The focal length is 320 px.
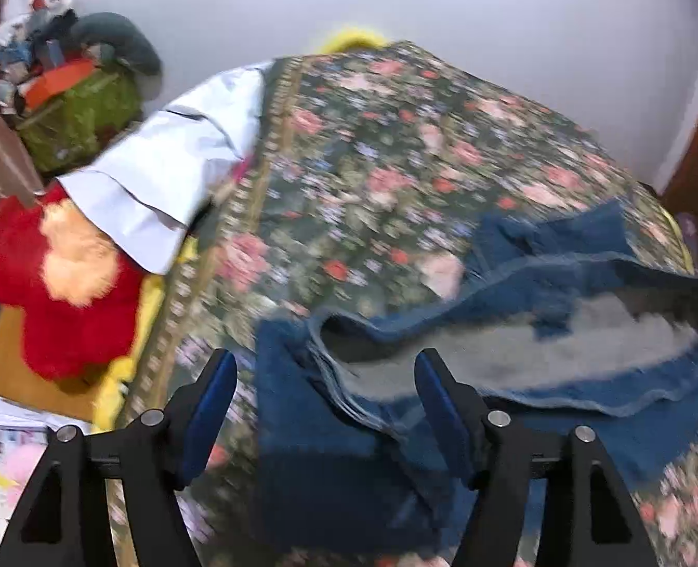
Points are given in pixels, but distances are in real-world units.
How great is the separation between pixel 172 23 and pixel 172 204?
1.201 metres

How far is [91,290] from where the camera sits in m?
0.261

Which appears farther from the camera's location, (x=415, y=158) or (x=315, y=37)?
(x=315, y=37)

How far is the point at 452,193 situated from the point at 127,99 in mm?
1408

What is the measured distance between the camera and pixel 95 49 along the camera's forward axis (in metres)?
0.658

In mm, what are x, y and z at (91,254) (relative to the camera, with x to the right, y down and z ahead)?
(-282, -29, 266)

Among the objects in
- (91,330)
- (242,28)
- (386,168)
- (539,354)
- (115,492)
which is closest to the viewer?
(115,492)

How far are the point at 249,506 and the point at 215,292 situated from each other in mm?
167

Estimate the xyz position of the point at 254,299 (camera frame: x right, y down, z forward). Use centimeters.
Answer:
(-7.6, 1.3, 25.1)

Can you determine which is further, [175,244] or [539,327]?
[175,244]

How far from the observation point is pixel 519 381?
21.2cm

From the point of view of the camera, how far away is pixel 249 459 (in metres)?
0.183

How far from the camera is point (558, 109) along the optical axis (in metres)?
1.158

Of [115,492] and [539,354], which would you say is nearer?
[115,492]

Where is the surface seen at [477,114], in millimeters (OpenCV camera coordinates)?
(231, -291, 470)

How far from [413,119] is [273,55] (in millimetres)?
1000

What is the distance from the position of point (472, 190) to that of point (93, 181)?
0.479 m

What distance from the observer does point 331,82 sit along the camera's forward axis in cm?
45.2

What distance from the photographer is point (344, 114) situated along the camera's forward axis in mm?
409

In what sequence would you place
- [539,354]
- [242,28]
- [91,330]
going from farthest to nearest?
[242,28] > [91,330] > [539,354]

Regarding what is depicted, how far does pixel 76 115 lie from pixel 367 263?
122.1 cm

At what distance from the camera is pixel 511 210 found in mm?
308

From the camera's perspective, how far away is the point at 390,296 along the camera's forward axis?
28.6 centimetres
